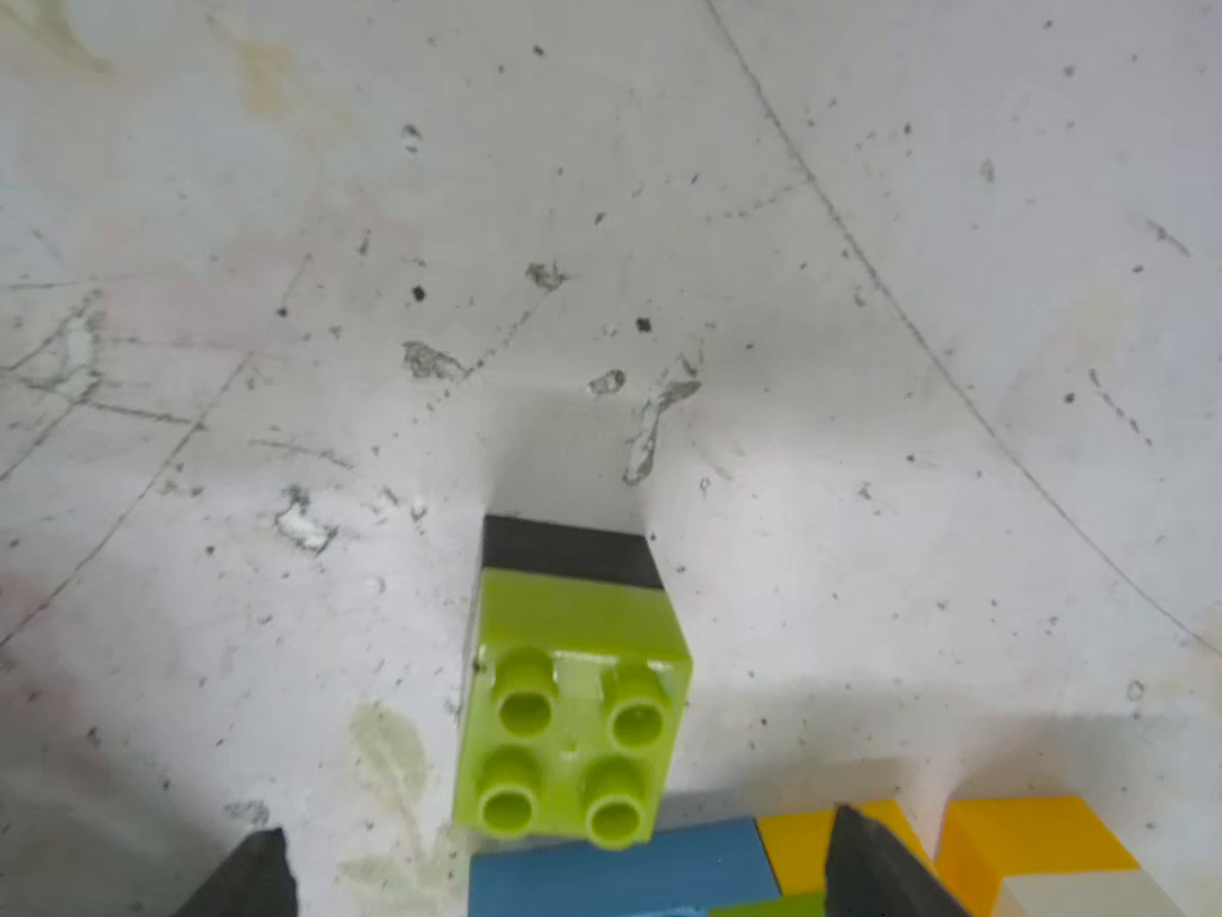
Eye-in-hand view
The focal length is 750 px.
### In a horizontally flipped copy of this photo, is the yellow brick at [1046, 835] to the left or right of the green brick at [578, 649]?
left

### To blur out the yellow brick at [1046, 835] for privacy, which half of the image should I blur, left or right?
right

